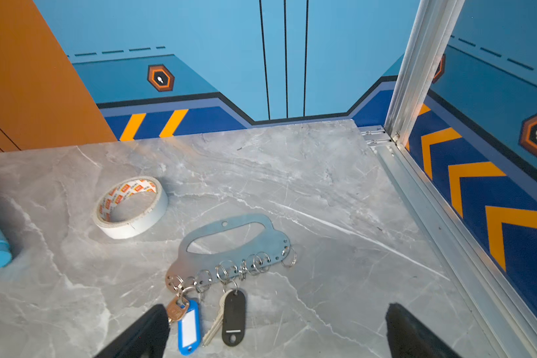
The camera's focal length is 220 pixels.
(1) How far off is the blue tag near column 190, row 321 from the hand's fingertips in cm? Just the number.
Solution: 17.7
(2) Is the whitish tape roll near column 122, row 230 on the gripper's right or left side?
Solution: left
(3) Still short of the whitish tape roll near column 122, row 230 after the jaws advance 7 cm straight ahead? Reply YES or NO.
Solution: YES
